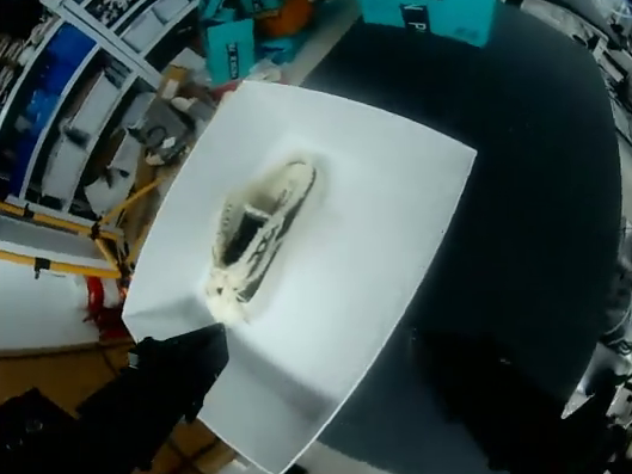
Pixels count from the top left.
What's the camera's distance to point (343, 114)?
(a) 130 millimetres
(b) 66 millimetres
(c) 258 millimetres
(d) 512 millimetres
(c) 258 millimetres
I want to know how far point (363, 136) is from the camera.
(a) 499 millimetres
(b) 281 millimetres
(b) 281 millimetres
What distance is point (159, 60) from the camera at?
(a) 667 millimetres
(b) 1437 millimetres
(b) 1437 millimetres
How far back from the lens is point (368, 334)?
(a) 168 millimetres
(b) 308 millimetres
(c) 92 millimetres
(b) 308 millimetres
